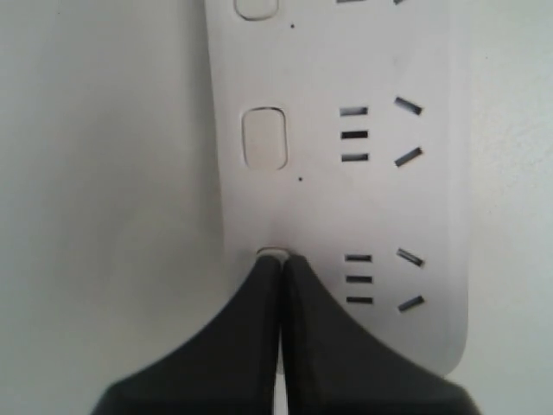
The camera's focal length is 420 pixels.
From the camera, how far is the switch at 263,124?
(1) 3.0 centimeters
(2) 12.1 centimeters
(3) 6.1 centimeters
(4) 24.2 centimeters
2
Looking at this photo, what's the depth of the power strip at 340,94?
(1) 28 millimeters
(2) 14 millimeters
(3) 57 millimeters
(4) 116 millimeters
4
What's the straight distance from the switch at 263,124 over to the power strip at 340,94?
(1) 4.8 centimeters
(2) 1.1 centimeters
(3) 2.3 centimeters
3
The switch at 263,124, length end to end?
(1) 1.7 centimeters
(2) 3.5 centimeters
1
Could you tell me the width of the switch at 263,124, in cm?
1.2 centimeters
